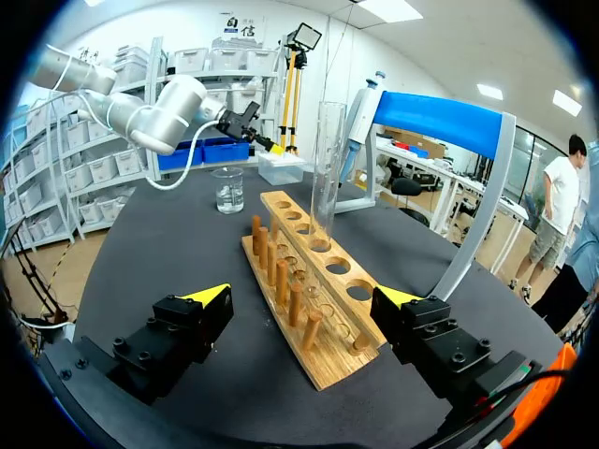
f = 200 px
The test tube at pixel (x=327, y=172) appears at a camera distance of 15 cm.
The depth of pixel (x=367, y=59) exceeds that of the rack at pixel (x=309, y=282) by 201 cm.
Looking through the camera, pixel (x=242, y=291) is about 23 cm away.
Looking at pixel (x=241, y=75) and pixel (x=295, y=336), the one further back is pixel (x=241, y=75).
The distance between the lens and pixel (x=339, y=74) is 221 cm.
The image puts pixel (x=187, y=259) at a depth of 26 cm.
The camera's distance to pixel (x=276, y=161) comes out to 53 cm.
The rack at pixel (x=309, y=282) and the test tube at pixel (x=327, y=172) are 13 cm apart.
